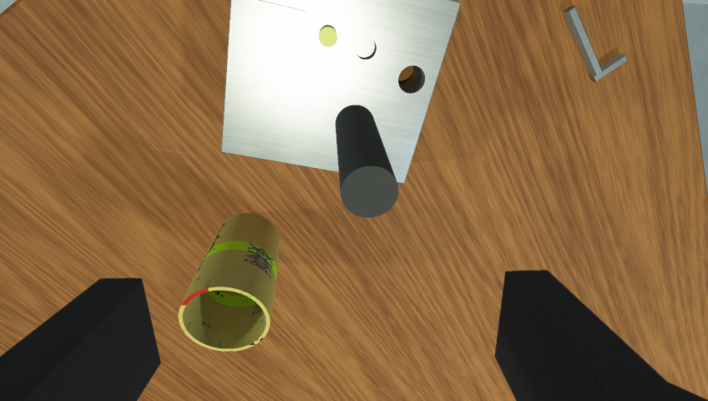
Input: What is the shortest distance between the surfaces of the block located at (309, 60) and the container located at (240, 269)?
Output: 46 millimetres.
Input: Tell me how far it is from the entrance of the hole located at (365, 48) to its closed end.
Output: 7 millimetres.
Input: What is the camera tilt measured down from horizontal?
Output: 61 deg.
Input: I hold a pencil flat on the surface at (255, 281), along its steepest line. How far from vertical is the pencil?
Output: 0 deg.
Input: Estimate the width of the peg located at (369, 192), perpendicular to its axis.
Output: 18 millimetres.
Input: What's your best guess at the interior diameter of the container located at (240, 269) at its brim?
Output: 38 millimetres.
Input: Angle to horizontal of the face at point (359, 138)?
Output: 90 deg.
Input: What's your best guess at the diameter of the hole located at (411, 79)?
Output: 12 millimetres.
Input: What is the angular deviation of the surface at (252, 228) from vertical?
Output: 3 deg.
